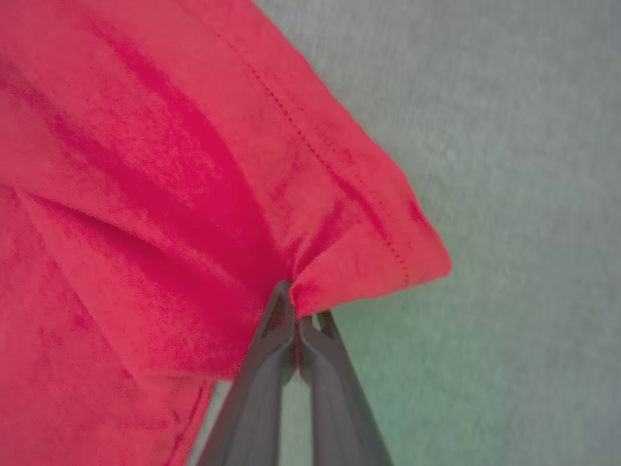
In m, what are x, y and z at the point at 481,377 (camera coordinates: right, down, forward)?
(0.071, 0.060, 0.136)

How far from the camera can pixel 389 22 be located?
0.135 m

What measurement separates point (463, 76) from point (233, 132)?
10.0 centimetres

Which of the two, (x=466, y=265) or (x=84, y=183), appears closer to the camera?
(x=84, y=183)

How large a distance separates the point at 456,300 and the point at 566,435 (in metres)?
0.080

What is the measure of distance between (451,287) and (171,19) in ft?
0.498

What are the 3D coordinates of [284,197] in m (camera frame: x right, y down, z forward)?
(-0.009, -0.013, 0.116)

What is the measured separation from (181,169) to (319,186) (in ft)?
0.167

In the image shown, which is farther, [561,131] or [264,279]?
[561,131]

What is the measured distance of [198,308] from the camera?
0.112 m

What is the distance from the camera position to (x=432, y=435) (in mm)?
135

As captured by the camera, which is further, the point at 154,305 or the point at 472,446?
the point at 472,446

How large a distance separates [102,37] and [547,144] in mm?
184

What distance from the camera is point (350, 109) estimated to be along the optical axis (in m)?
0.132

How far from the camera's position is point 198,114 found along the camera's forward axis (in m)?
0.114

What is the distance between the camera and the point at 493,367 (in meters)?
0.136

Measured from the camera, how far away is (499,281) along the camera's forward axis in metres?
0.136

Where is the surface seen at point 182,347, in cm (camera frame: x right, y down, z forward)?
(-4.6, 4.1, 11.0)

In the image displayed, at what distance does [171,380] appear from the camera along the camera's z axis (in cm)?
11.3

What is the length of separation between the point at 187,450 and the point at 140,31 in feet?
0.509

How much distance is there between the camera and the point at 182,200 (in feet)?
0.373
